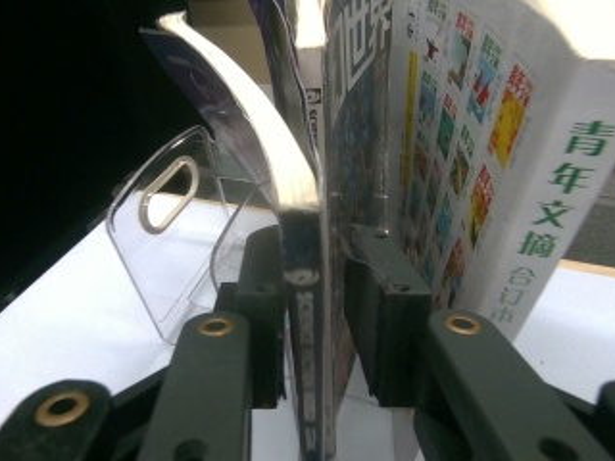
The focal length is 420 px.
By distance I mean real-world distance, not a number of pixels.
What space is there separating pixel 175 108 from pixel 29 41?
0.45 meters

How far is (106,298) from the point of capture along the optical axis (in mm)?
413

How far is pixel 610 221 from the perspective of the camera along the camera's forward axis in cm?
141.0

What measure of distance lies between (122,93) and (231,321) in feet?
4.98

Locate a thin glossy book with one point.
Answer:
(304, 250)

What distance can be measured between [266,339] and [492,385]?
0.04 m

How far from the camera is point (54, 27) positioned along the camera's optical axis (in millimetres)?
1141

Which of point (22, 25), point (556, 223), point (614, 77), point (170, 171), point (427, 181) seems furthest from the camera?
point (22, 25)

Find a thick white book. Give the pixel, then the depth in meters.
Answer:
(544, 173), 0.112 meters

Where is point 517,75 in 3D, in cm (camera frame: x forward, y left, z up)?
(13.4, -6.5, 4.8)

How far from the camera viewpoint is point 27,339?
0.38m

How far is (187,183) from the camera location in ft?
1.30

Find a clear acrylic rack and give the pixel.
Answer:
(168, 231)

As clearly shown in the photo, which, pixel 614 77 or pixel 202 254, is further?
pixel 202 254

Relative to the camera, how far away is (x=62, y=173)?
1.27m

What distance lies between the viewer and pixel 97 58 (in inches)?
50.72

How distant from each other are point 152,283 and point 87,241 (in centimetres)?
21.2

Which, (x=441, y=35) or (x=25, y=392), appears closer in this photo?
(x=441, y=35)

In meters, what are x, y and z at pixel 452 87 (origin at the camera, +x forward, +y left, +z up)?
(0.200, -0.067, 0.067)

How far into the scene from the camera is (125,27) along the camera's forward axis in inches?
48.54
